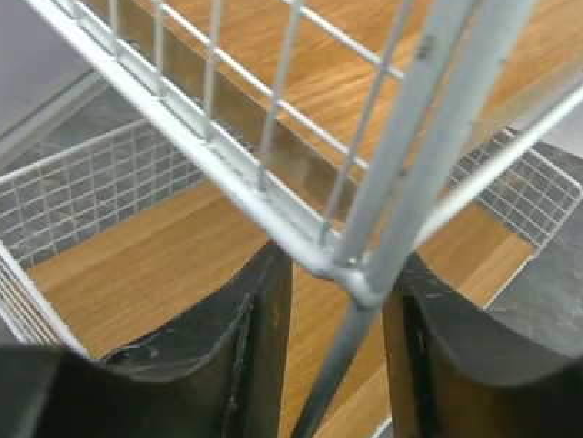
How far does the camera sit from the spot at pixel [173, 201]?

around 0.380m

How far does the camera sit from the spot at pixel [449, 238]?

around 0.394m

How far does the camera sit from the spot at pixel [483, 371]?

around 0.063m

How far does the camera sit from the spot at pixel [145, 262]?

around 0.340m

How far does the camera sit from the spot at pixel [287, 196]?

around 0.081m

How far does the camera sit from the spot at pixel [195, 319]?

around 0.093m

